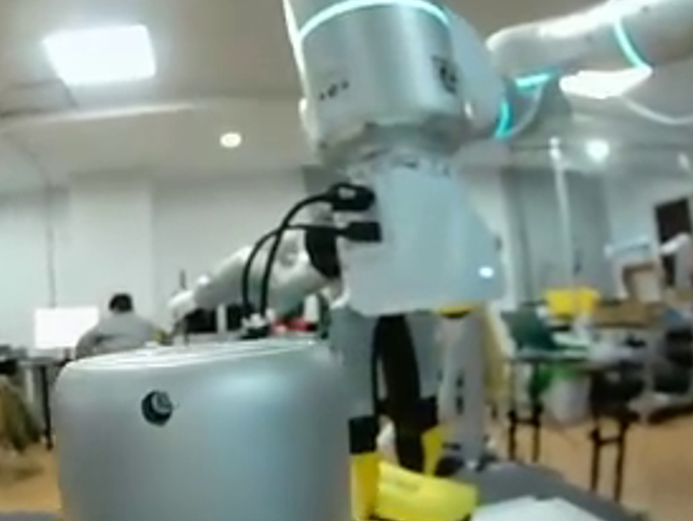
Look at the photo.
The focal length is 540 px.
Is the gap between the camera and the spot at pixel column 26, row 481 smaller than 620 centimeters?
Yep.
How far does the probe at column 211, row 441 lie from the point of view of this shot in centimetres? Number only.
7
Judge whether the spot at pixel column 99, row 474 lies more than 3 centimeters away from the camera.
Yep.
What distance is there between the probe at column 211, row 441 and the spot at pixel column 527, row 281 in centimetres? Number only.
478
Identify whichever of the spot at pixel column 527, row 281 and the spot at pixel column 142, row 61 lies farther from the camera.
spot at pixel column 527, row 281
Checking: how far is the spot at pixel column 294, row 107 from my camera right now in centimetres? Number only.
394
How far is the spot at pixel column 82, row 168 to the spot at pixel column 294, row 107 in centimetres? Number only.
206
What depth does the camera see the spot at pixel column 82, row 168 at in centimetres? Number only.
439
